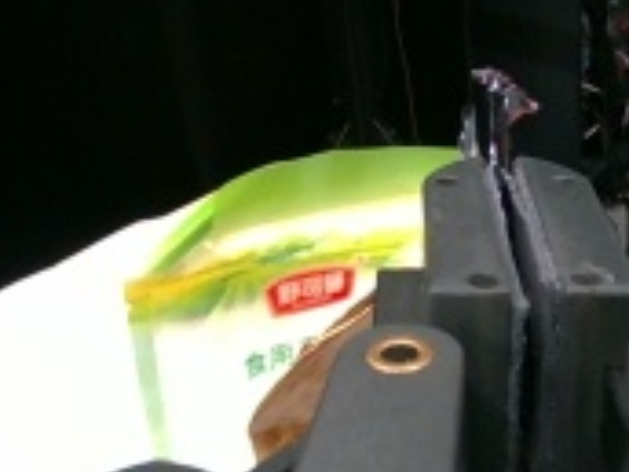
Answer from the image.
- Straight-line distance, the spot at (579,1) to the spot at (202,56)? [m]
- ~0.77m
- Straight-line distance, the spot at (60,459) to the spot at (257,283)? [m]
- ~0.21m
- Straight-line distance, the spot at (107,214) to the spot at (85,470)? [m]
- ~1.07m
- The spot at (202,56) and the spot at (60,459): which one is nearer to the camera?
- the spot at (60,459)
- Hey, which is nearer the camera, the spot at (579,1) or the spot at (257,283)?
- the spot at (257,283)
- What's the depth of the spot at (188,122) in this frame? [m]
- ~1.56m
